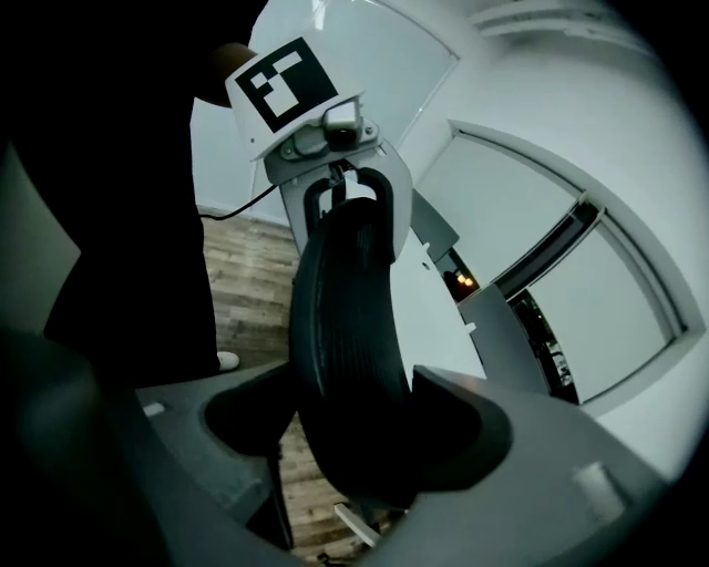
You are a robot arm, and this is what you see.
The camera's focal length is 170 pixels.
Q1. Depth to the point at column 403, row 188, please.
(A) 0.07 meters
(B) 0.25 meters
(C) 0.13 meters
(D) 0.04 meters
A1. C

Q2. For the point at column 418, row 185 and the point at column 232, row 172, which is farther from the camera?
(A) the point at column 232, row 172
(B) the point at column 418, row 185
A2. B

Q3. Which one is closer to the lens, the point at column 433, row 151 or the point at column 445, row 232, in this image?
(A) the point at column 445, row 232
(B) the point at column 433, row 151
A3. A

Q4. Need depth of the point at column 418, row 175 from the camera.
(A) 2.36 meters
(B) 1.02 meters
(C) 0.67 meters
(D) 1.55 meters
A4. D

